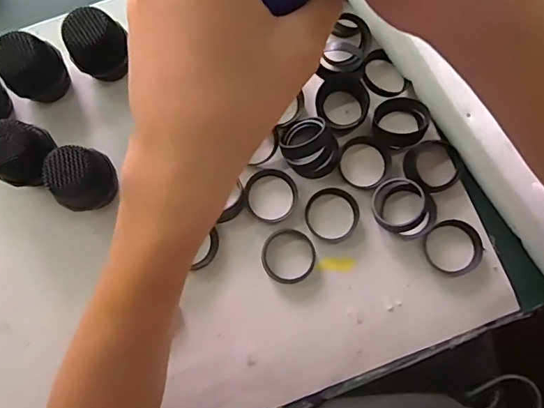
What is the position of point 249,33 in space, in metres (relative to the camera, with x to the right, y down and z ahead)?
(-0.008, -0.064, 0.174)

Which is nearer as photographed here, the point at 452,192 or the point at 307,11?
the point at 307,11

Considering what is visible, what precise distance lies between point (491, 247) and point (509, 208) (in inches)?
1.35

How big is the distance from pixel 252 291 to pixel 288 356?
58mm

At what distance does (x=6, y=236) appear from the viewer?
379 mm

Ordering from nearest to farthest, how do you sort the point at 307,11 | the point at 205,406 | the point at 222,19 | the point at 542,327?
the point at 222,19
the point at 307,11
the point at 205,406
the point at 542,327

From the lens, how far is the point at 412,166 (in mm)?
382

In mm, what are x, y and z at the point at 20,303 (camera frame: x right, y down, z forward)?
(-202, 80, 375)

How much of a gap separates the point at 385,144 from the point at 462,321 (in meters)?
0.156

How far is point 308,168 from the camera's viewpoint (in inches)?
15.00

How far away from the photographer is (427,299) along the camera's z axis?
0.376 metres

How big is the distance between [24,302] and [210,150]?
0.913 feet

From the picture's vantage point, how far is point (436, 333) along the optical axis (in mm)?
373

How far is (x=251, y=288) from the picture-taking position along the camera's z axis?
375 millimetres

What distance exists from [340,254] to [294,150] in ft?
0.305

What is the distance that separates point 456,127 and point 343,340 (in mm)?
190

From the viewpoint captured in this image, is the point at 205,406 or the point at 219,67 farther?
the point at 205,406

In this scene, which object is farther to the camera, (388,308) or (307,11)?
(388,308)

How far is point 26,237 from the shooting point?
0.382 m

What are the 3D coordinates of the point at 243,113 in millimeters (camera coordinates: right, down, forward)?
(-11, -36, 183)

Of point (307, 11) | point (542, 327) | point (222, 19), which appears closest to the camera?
point (222, 19)

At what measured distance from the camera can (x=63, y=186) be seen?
1.108 feet

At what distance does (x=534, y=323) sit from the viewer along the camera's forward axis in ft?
1.772
